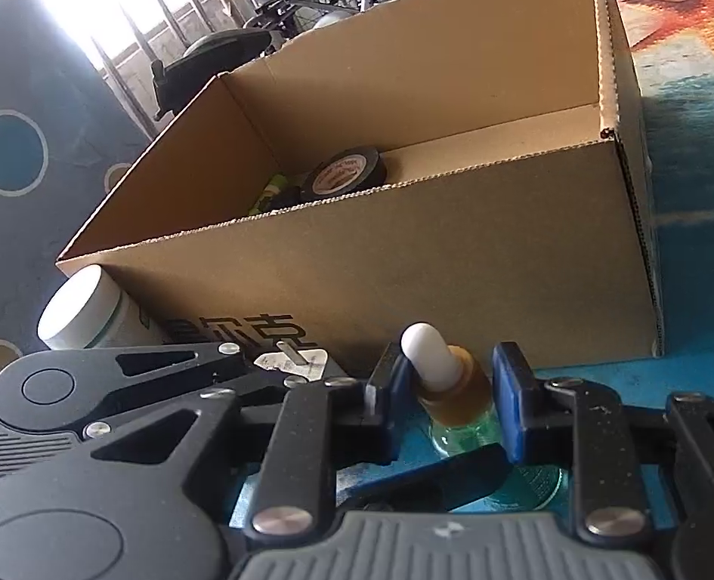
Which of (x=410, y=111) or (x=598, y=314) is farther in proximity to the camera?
(x=410, y=111)

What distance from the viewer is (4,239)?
3.891ft

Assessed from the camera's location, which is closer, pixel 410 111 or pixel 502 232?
pixel 502 232

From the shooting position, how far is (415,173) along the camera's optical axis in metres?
0.391

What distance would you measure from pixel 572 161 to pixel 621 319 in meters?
0.077

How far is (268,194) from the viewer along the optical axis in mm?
457

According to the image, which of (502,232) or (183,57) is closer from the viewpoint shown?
(502,232)

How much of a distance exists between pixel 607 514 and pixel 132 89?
69.55 inches

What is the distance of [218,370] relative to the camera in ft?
0.589

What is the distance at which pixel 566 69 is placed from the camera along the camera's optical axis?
330mm

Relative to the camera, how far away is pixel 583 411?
84mm

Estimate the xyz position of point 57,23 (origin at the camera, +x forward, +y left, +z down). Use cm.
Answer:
(126.4, 85.3, -68.3)

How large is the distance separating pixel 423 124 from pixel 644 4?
0.245 m

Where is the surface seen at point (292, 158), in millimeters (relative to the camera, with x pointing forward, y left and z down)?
(468, 56, -109)

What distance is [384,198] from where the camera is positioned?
180 millimetres

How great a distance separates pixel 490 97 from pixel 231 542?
14.28 inches

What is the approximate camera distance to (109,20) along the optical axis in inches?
57.64
